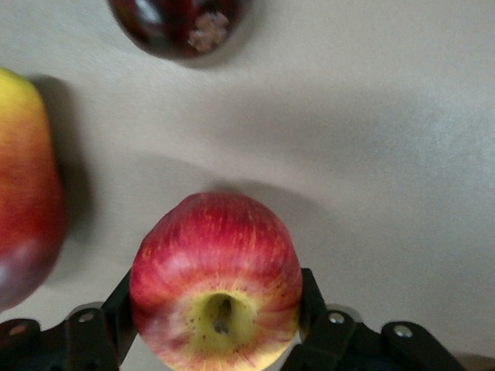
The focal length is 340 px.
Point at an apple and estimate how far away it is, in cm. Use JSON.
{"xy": [216, 281], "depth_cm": 11.4}
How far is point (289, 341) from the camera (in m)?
0.127
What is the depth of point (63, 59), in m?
0.176
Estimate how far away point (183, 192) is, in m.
0.190
